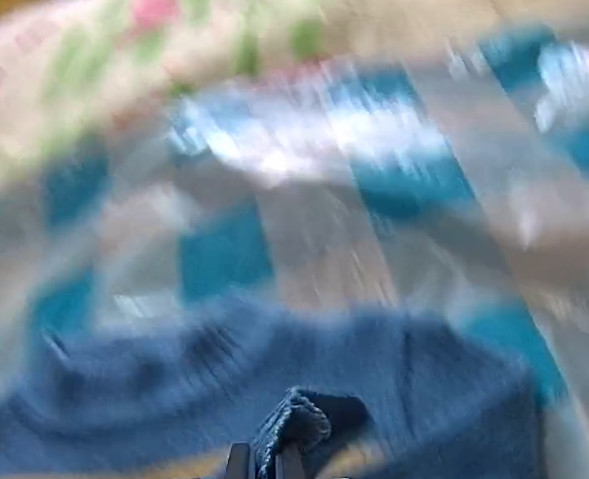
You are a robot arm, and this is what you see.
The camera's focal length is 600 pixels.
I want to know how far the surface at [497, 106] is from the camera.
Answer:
It's roughly 34.7 cm from the lens.
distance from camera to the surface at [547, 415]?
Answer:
About 20.4 cm.
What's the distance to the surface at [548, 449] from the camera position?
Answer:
Somewhere near 19.4 cm.
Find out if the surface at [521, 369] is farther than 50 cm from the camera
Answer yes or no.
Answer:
no
